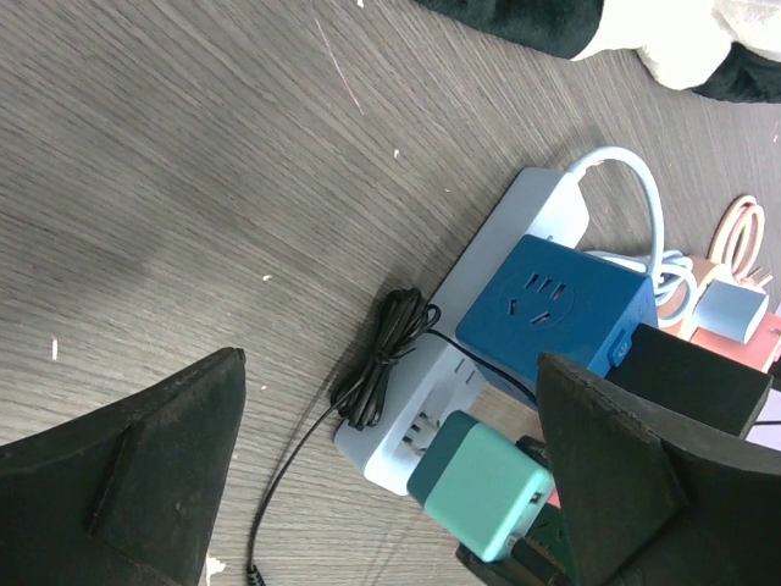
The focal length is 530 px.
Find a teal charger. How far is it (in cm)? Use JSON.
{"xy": [482, 488], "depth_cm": 19.8}
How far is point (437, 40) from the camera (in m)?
0.21
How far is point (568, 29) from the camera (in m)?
0.23
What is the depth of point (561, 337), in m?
0.21
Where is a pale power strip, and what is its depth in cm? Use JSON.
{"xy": [435, 385], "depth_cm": 23.6}
